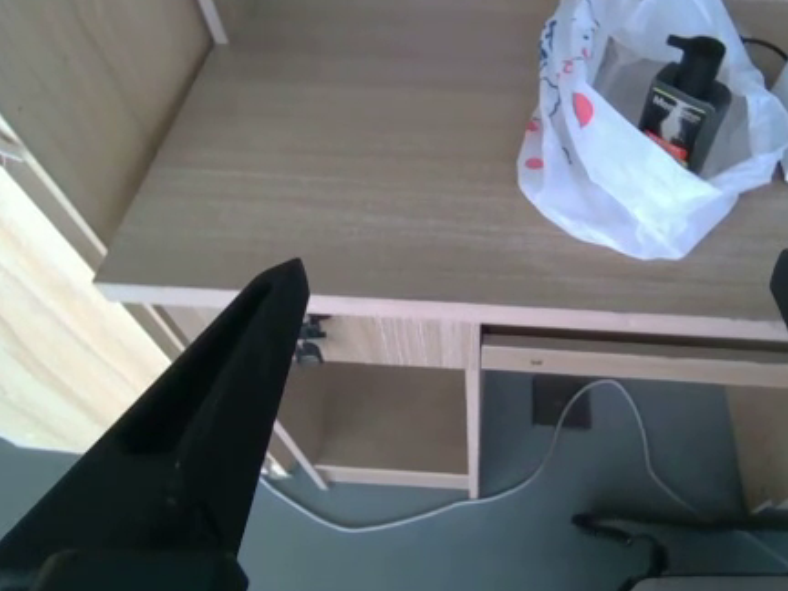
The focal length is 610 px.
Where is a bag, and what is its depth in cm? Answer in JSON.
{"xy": [604, 181], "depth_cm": 47.5}
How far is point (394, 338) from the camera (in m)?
0.553
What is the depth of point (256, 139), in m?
0.578
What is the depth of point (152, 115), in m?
0.576
